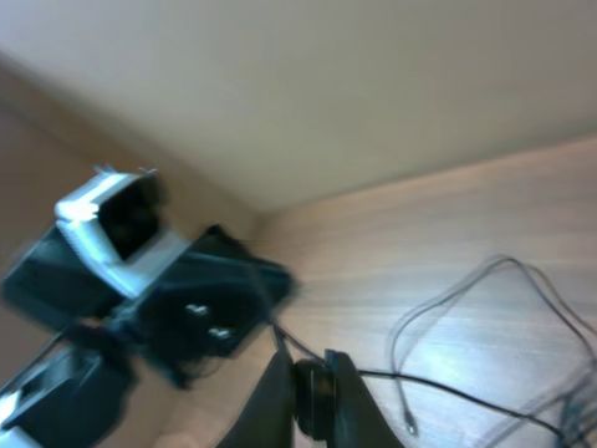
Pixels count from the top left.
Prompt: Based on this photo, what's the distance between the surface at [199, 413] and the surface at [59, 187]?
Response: 571 mm

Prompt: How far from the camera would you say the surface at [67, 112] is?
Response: 922 mm

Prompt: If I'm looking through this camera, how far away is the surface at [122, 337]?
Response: 243 mm

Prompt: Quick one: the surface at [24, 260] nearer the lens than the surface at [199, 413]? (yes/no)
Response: yes

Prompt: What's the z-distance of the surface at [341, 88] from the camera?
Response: 595 mm

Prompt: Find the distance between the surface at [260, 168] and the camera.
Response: 915 mm

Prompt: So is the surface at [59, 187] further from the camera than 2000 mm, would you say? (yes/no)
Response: no

